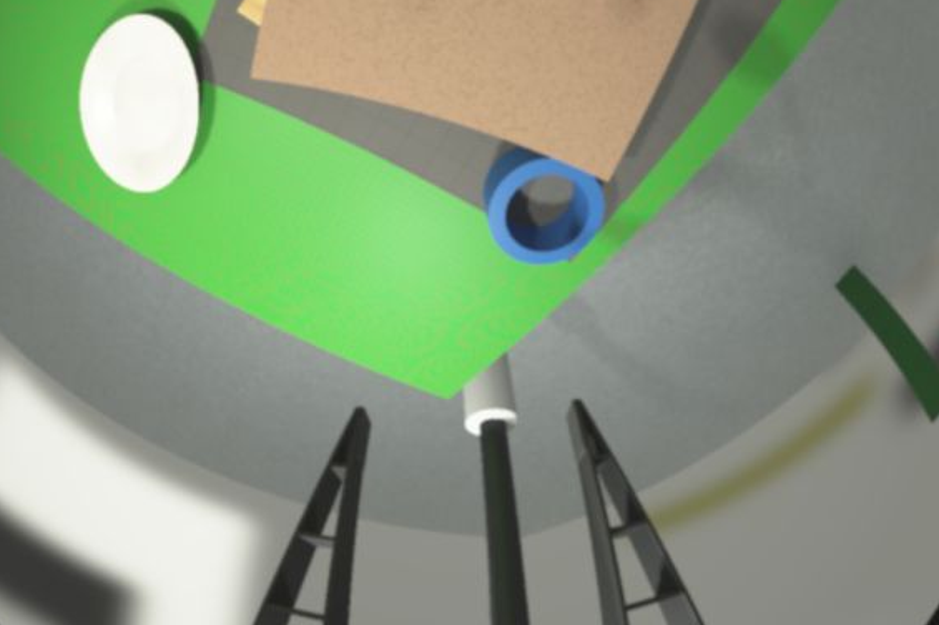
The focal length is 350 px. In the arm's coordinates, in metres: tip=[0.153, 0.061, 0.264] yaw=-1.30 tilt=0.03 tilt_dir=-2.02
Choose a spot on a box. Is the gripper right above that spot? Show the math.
Box: pixel (492, 7)
Where the gripper would land: (453, 179)
Offset right in the picture ≈ 0.025 m
Offset up in the picture ≈ 0.148 m
Picture right, in the arm's axes = (cos(yaw), sin(yaw)) = (cos(-1.30), sin(-1.30)) = (0.267, -0.964)
Picture up, in the arm's axes = (-sin(yaw), cos(yaw)) = (0.964, 0.267)
Move = offset right × picture right + offset up × picture up = 0.025 × (0.267, -0.964) + 0.148 × (0.964, 0.267) = (0.149, 0.015) m
Target = tip + move = (0.153, 0.061) + (0.149, 0.015) = (0.302, 0.076) m
Distance to move = √(0.149² + 0.015²) = 0.150 m
Lined up (within 0.02 m)? 0.150 ≥ 0.02, so no
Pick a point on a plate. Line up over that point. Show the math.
Plate: pixel (140, 103)
Where the gripper would land: (453, 179)
Offset right in the picture ≈ -0.323 m
Offset up in the picture ≈ 0.141 m
Picture right, in the arm's axes = (cos(yaw), sin(yaw)) = (cos(-1.30), sin(-1.30)) = (0.267, -0.964)
Picture up, in the arm's axes = (-sin(yaw), cos(yaw)) = (0.964, 0.267)
Move = offset right × picture right + offset up × picture up = -0.323 × (0.267, -0.964) + 0.141 × (0.964, 0.267) = (0.050, 0.349) m
Target = tip + move = (0.153, 0.061) + (0.050, 0.349) = (0.203, 0.410) m
Distance to move = √(0.050² + 0.349²) = 0.353 m
Lined up before moving (within 0.02 m)? 0.353 ≥ 0.02, so no
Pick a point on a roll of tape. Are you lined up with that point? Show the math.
Roll of tape: pixel (549, 235)
Where the gripper would land: (453, 179)
Offset right in the picture ≈ 0.091 m
Offset up in the picture ≈ -0.053 m
Picture right, in the arm's axes = (cos(yaw), sin(yaw)) = (cos(-1.30), sin(-1.30)) = (0.267, -0.964)
Picture up, in the arm's axes = (-sin(yaw), cos(yaw)) = (0.964, 0.267)
Move = offset right × picture right + offset up × picture up = 0.091 × (0.267, -0.964) + (-0.053) × (0.964, 0.267) = (-0.027, -0.102) m
Target = tip + move = (0.153, 0.061) + (-0.027, -0.102) = (0.126, -0.041) m
Distance to move = √((-0.027)² + (-0.102)²) = 0.106 m
Lined up (within 0.02 m)? 0.106 ≥ 0.02, so no
